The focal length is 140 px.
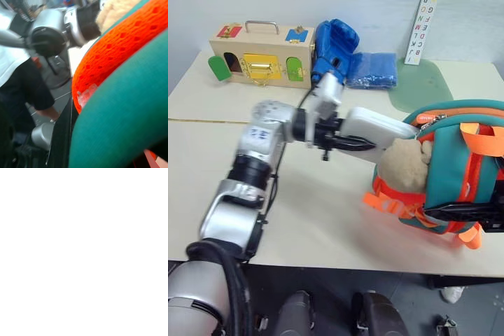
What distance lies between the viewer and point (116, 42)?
0.057 meters

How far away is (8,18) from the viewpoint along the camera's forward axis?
0.819 feet

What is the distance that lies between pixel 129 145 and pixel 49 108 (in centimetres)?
90.4

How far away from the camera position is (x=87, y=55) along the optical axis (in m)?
0.062

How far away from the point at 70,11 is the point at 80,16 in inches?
1.05

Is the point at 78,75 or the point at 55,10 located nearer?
the point at 78,75

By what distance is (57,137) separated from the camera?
6.3 centimetres

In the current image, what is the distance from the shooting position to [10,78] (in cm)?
67.4

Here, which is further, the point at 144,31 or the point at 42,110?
the point at 42,110

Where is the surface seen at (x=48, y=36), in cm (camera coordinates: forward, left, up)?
(23.6, 6.1, 8.2)

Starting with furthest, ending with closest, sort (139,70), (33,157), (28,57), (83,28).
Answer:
1. (28,57)
2. (33,157)
3. (83,28)
4. (139,70)

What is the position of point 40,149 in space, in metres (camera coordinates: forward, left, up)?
(0.391, 0.127, -0.190)

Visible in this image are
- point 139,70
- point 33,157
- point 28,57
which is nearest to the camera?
point 139,70

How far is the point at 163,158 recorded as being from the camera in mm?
62

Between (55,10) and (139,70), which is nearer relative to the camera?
(139,70)

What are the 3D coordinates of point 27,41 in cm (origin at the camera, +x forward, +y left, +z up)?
(25.7, 10.7, 8.1)

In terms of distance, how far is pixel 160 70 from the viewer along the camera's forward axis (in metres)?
0.048

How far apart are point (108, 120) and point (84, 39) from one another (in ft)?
0.697

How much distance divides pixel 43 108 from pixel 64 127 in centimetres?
86.5

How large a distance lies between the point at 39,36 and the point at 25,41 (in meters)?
0.042

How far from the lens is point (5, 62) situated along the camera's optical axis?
62.5 centimetres

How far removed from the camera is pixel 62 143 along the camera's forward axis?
0.061 metres
